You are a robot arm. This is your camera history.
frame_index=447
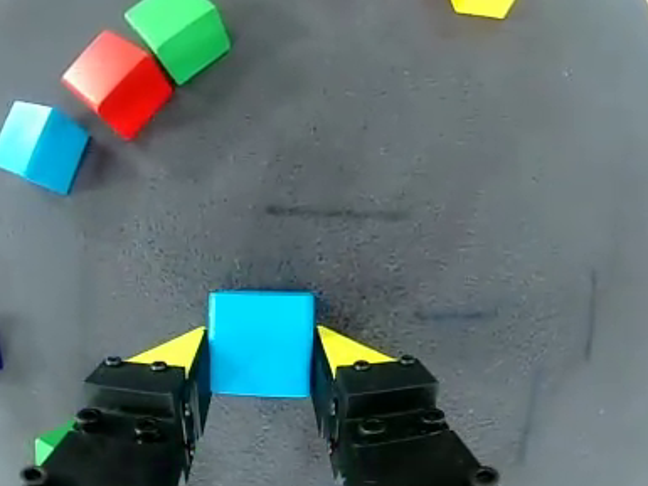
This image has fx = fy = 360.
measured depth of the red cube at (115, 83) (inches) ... 4.1
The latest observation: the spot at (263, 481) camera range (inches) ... 4.6
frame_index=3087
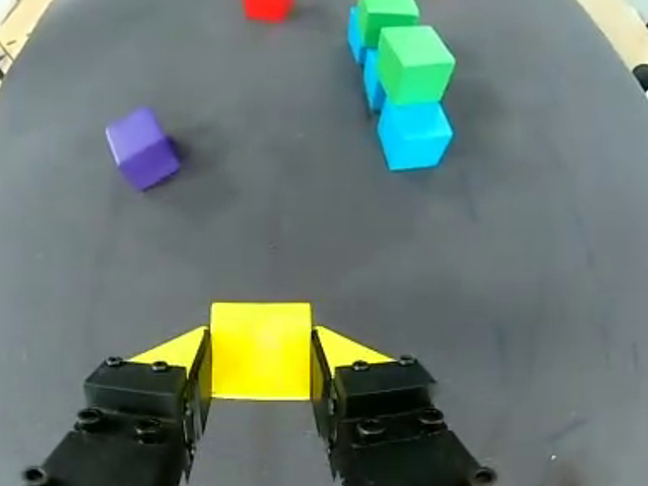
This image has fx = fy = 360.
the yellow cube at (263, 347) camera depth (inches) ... 4.4
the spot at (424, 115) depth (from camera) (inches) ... 6.7
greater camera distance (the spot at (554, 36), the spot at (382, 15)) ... spot at (554, 36)
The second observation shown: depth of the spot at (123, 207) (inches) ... 7.0
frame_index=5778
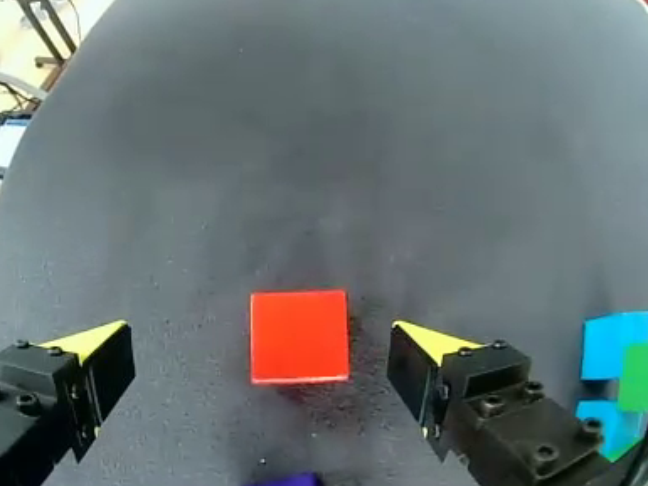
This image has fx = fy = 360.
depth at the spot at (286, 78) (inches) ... 6.8
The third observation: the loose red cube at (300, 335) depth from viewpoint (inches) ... 4.3
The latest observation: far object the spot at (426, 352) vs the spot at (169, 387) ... spot at (169, 387)
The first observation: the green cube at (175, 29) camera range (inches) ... 4.2
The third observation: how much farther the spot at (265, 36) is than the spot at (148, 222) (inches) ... 1.5
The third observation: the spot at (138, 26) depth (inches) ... 7.2
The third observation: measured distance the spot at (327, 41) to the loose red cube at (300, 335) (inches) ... 6.5
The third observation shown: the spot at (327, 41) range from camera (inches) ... 7.3
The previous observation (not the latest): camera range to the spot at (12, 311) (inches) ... 6.0
